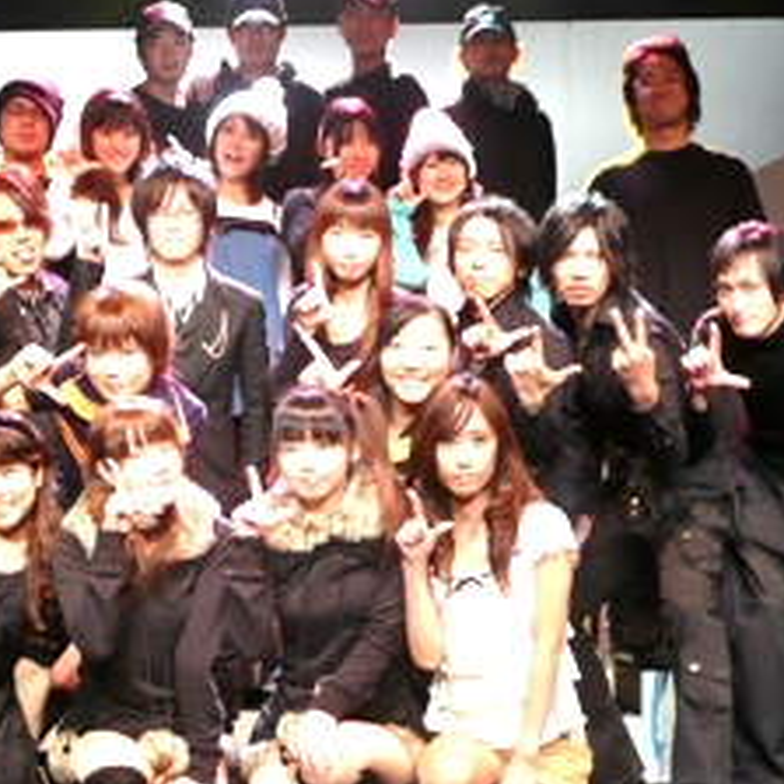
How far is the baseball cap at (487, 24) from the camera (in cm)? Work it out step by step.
Edges: (459, 34), (516, 34)
Physical span ≈ 18.7 cm
Span in pixels = 516 - 459 = 57 px
Focal length ≈ 2090 px
Distance from the camera = focal length × physical span / span in pixels = 2090 × 18.7 / 57 = 685.7 cm
